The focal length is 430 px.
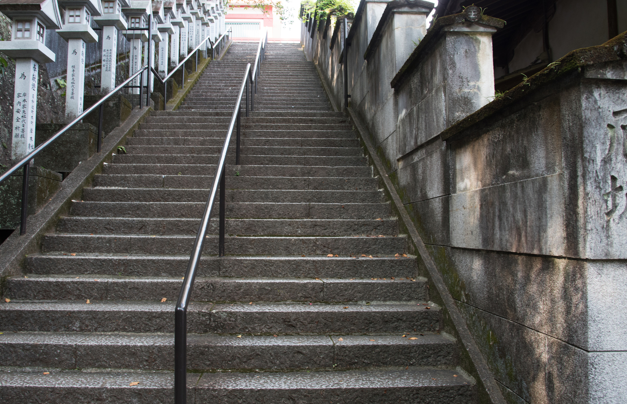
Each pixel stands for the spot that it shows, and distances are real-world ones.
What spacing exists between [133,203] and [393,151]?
2627 millimetres

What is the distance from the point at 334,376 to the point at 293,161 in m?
3.07

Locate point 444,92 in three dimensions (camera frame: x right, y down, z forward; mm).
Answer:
(913, -766, 3044)

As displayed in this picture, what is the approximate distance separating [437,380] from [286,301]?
114 centimetres

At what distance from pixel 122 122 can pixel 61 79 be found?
2119mm

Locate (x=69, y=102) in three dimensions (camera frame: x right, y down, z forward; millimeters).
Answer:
(-3002, -1225, 5114)

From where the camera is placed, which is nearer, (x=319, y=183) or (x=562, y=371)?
(x=562, y=371)

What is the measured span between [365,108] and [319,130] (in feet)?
2.53

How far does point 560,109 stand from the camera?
1920 millimetres

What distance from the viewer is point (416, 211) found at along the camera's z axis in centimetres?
373

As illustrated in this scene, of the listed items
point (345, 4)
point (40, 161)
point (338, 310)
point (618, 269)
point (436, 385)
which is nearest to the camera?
point (618, 269)

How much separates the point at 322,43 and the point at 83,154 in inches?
344

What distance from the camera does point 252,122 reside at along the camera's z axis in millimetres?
6513

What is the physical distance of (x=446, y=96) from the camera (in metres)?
3.03

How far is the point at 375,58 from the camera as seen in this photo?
5117 millimetres

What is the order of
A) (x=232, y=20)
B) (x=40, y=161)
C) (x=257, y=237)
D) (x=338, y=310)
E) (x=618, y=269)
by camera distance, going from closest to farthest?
(x=618, y=269) < (x=338, y=310) < (x=257, y=237) < (x=40, y=161) < (x=232, y=20)

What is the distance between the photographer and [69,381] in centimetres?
242

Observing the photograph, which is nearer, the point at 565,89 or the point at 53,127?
the point at 565,89

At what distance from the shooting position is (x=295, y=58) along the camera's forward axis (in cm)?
1555

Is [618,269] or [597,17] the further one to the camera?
[597,17]

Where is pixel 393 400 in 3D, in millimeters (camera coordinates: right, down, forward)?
(446, 1110, 2474)

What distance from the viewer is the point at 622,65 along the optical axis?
70.2 inches

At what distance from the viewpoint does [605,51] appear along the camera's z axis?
1751mm
